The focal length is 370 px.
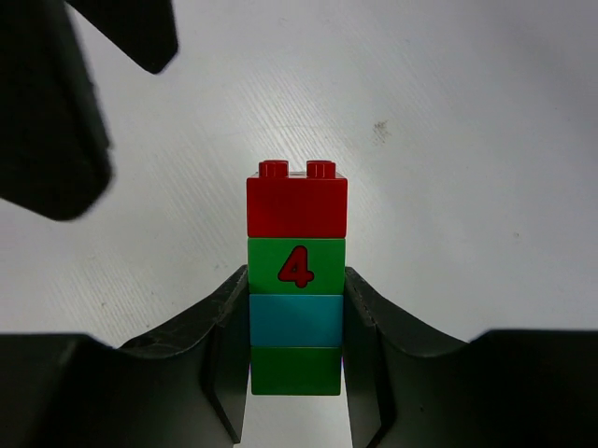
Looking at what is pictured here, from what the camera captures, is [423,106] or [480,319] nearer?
[480,319]

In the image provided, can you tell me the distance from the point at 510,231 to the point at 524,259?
0.084ft

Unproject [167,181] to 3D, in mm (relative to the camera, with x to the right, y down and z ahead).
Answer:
(-105, -34, 301)

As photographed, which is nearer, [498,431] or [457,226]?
[498,431]

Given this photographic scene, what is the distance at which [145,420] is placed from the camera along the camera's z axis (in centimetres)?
5.3

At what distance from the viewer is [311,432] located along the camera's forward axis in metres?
0.27

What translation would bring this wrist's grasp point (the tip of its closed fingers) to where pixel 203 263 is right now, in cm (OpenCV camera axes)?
(-7.3, 1.2, 14.2)

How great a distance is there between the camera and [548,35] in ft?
1.08

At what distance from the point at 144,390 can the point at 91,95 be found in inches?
1.61

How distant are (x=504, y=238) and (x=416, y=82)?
0.15 meters

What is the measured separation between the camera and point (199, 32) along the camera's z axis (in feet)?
1.06

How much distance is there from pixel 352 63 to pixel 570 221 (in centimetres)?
22.6

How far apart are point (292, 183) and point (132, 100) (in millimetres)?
257

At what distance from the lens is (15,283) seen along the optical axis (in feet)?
0.94

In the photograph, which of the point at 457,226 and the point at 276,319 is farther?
the point at 457,226

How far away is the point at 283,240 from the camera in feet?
0.39

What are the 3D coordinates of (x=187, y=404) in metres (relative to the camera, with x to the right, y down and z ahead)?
(-0.018, 0.031, 0.061)

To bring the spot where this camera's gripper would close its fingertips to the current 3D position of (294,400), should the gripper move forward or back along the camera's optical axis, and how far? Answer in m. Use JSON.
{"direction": "forward", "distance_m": 0.126}

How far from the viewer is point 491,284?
292mm

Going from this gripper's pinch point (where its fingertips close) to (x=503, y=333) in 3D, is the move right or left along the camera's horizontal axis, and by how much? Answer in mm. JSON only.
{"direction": "right", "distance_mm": 19}

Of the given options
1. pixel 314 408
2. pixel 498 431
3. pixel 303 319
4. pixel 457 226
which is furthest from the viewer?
pixel 457 226

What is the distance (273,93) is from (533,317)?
0.918ft

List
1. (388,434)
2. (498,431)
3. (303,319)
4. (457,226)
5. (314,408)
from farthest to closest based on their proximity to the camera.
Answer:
(457,226) > (314,408) > (303,319) > (388,434) > (498,431)

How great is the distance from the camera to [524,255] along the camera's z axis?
0.970ft

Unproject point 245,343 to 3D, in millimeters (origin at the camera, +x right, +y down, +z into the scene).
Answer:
(-16, 39, 117)

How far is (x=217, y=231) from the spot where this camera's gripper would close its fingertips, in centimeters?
16.0

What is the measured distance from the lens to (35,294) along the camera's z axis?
0.28m
